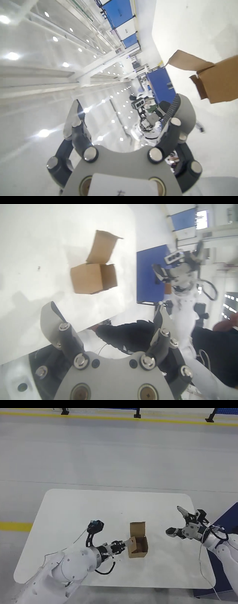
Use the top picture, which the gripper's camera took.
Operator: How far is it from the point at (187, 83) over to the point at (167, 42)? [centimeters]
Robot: 27.1 centimeters
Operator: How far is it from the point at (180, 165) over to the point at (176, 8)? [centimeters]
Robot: 48.5 centimeters
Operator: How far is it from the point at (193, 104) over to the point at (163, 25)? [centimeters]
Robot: 49.9 centimeters
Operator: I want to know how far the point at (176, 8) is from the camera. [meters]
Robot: 0.314 meters
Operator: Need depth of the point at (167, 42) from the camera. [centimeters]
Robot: 52.8 centimeters
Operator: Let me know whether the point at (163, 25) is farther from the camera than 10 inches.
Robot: yes
